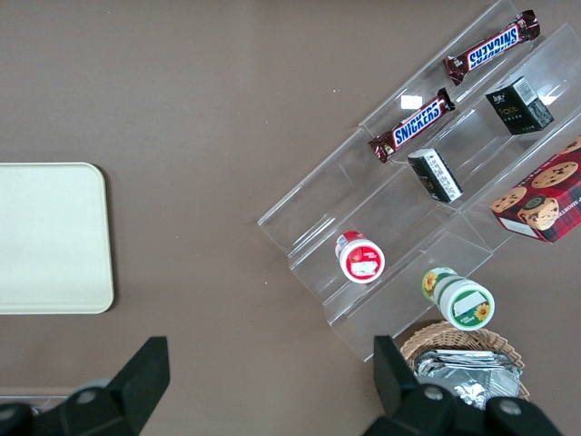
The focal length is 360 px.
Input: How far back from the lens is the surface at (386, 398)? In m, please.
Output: ~0.123 meters
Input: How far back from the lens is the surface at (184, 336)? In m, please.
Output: ~0.646 meters
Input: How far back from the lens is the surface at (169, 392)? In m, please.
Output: ~0.660 meters
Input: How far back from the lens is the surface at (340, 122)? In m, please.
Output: ~0.587 meters
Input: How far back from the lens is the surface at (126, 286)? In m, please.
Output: ~0.634 meters
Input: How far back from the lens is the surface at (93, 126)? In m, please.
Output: ~0.595 meters
